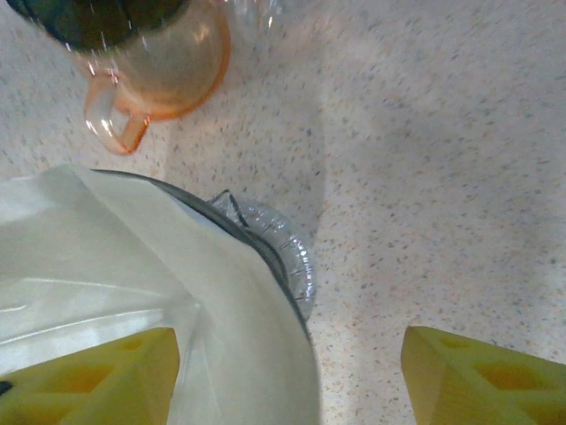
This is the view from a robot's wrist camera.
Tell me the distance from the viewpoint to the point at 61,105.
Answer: 25.8 cm
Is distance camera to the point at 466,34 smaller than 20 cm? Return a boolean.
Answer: false
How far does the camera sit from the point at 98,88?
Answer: 18.2 cm
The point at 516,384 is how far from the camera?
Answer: 7.0 cm
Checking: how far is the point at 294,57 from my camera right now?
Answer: 24.8 cm
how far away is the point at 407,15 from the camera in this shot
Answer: 24.3 cm
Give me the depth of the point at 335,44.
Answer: 24.6 cm
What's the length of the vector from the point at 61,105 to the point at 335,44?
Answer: 20.8 cm
